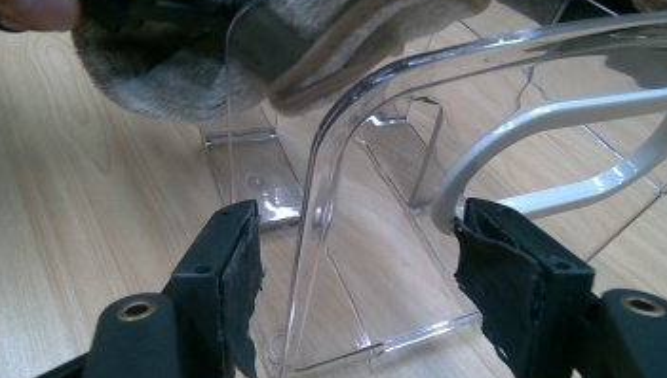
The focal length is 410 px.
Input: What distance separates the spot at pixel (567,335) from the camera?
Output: 2.8 inches
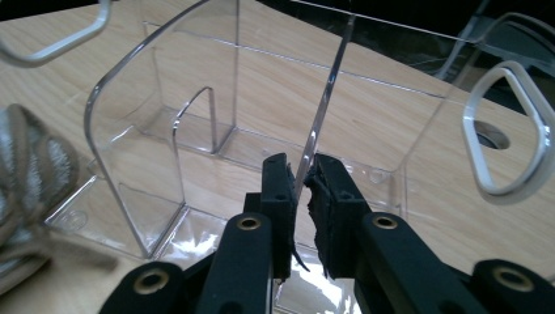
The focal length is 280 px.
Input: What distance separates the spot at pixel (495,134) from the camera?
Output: 12.9 inches
